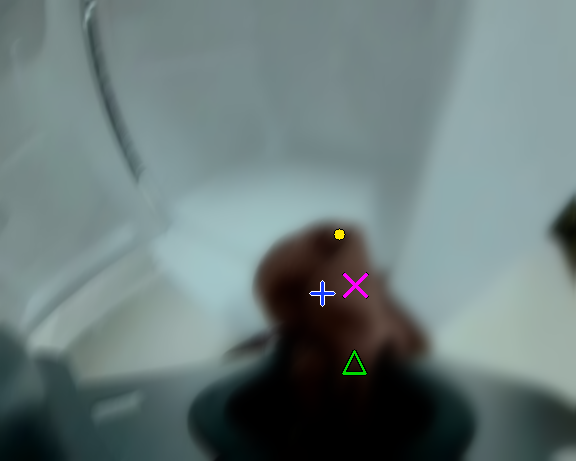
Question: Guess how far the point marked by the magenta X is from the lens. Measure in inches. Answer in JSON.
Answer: {"answer_in": 3.1}

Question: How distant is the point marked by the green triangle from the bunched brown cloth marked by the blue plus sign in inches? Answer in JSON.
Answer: {"answer_in": 1.4}

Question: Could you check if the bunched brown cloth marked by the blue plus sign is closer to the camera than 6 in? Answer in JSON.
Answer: {"answer": true}

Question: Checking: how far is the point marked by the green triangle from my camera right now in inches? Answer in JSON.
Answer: {"answer_in": 2.8}

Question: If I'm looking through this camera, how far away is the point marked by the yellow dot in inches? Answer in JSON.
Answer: {"answer_in": 3.6}

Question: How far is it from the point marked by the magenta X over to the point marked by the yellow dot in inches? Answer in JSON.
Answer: {"answer_in": 1.1}

